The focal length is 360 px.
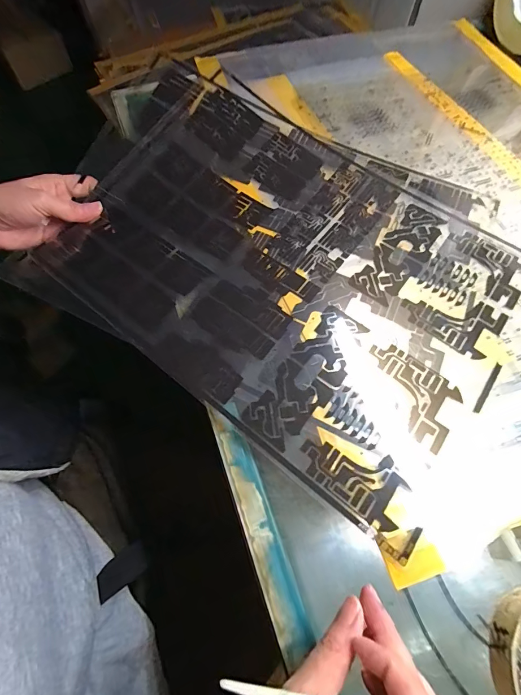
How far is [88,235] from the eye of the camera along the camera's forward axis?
0.372 metres

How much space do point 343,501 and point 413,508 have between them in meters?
0.047

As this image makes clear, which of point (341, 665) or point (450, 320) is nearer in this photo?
point (341, 665)

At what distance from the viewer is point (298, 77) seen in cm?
46.3

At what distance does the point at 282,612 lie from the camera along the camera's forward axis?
252 mm

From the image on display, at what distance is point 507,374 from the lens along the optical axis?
30.1 centimetres

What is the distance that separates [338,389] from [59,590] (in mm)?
247

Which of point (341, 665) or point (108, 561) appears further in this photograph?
point (108, 561)

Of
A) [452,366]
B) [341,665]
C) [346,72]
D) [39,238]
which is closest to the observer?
[341,665]

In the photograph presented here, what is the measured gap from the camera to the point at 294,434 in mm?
278

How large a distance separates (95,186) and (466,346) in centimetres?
40.2

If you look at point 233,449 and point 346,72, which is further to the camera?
point 346,72

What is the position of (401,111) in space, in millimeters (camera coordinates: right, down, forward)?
(183, -309, 439)

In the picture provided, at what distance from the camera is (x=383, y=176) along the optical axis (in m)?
0.381

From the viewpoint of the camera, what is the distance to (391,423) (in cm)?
28.1

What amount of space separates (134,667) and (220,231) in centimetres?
43.6

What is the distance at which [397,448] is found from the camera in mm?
273

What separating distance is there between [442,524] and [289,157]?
1.226 ft

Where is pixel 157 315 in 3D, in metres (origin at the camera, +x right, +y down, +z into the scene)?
(-0.095, -0.031, 0.325)

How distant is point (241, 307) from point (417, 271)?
171 mm

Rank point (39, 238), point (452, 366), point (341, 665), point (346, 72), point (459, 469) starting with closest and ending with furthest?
point (341, 665) < point (459, 469) < point (452, 366) < point (39, 238) < point (346, 72)

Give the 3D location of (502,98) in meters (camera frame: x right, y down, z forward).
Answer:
(0.329, -0.341, 0.461)

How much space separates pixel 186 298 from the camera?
33.5 cm
